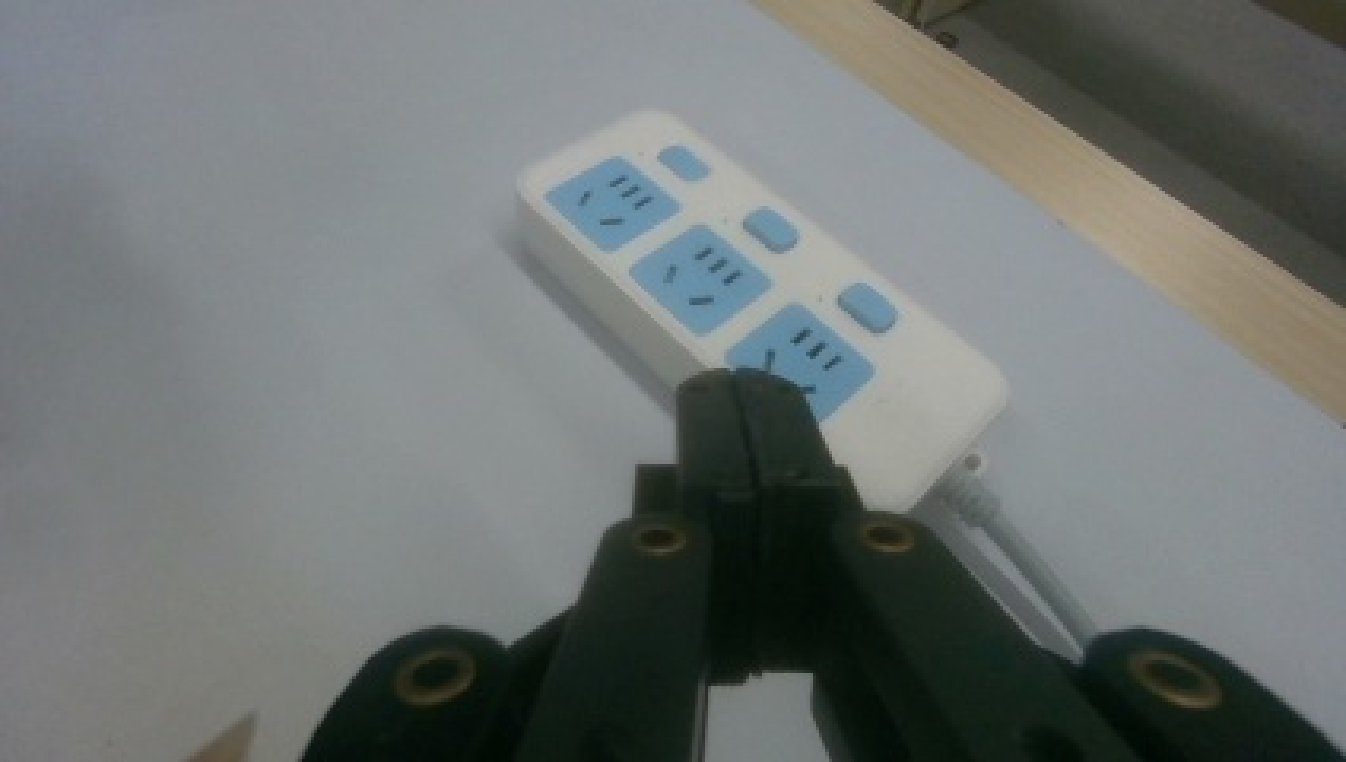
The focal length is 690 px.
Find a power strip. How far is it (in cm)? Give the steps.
Pixel: (715, 280)
Opposite edges: (553, 157), (949, 465)
Size in pixels = √((949 − 553)² + (465 − 157)²) = 502 px
Real size ≈ 16.5 cm
Depth = focal length × real size ÷ size in pixels = 690 × 16.5 ÷ 502 = 22.7 cm
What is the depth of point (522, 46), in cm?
31.9
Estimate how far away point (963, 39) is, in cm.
164.5
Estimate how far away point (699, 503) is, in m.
0.08
